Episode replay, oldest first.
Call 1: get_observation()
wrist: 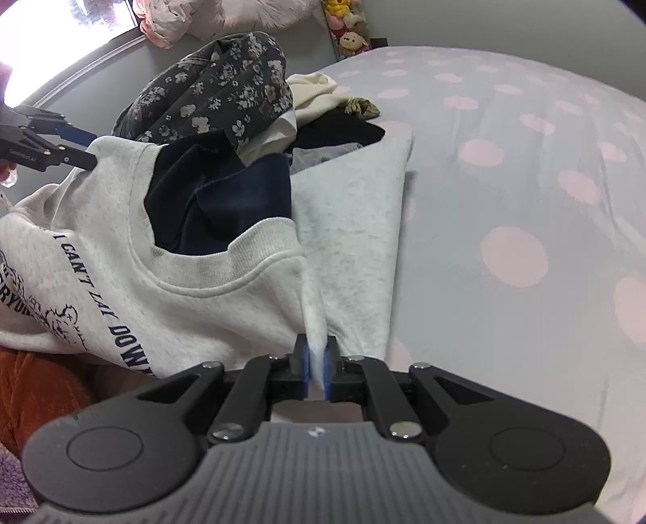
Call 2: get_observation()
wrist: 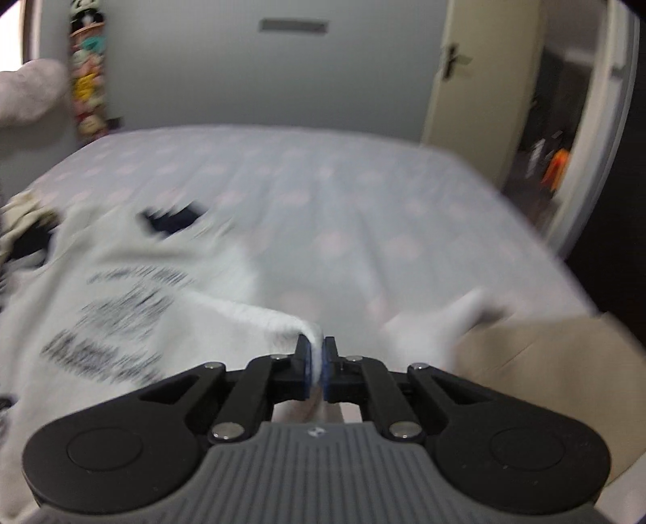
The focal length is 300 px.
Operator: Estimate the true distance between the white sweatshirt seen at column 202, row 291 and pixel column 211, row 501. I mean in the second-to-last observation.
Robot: It comes to 11.6 cm.
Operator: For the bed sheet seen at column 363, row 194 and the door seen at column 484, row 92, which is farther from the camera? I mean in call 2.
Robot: That would be the door.
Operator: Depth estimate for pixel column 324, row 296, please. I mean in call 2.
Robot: Looks like 44.7 cm.
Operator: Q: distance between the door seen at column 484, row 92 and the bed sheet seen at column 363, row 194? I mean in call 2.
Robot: I'd say 162.8 cm.
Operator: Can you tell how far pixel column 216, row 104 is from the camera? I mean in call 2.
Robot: Depth: 171.5 cm.
